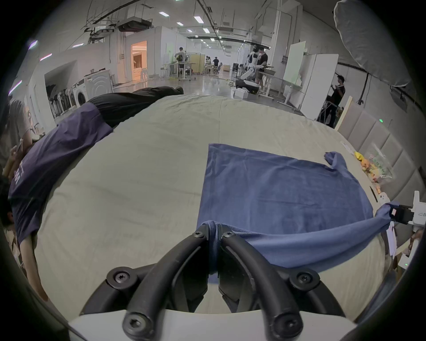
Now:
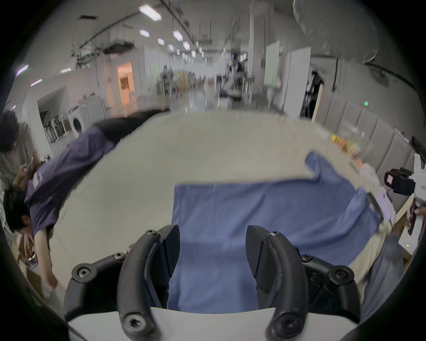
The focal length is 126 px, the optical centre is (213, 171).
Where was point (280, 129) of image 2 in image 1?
[308, 135]
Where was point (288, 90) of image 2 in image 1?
[307, 91]
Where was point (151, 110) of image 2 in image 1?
[163, 89]
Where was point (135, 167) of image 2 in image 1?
[129, 165]
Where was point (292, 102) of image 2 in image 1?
[310, 104]
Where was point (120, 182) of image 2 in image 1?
[108, 186]
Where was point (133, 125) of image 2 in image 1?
[136, 105]
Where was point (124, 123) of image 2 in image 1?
[125, 102]
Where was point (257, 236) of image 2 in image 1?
on the gripper
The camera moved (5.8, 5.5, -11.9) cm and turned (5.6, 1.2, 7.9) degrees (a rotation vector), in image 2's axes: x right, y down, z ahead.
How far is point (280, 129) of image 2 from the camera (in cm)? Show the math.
In image 1: (308, 135)
Lens distortion: too large to triangulate
Depth ≈ 69.4 cm
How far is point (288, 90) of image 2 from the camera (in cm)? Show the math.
In image 1: (307, 91)
Lens distortion: too large to triangulate
Depth ≈ 266.1 cm
